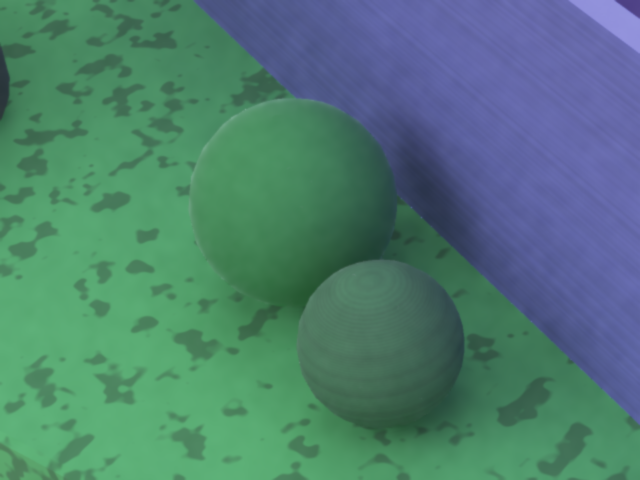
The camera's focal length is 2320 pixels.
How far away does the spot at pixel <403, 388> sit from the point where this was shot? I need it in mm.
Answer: The camera sees the spot at pixel <403, 388> at a depth of 572mm.
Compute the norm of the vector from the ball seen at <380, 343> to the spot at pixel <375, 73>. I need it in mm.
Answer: distance from the ball seen at <380, 343> to the spot at pixel <375, 73> is roughly 108mm
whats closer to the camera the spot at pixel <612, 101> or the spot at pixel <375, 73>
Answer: Of the spot at pixel <612, 101> and the spot at pixel <375, 73>, the camera is closer to the spot at pixel <612, 101>.
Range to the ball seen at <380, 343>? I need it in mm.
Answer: The z-distance from the camera to the ball seen at <380, 343> is 569mm.
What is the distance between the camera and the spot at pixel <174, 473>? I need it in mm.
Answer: The estimated depth of the spot at pixel <174, 473> from the camera is 595mm.
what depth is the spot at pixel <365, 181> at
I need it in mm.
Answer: The camera sees the spot at pixel <365, 181> at a depth of 610mm.
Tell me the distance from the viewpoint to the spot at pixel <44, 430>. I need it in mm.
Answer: The camera sees the spot at pixel <44, 430> at a depth of 615mm.
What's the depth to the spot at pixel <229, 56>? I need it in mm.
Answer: The image puts the spot at pixel <229, 56> at a depth of 743mm.
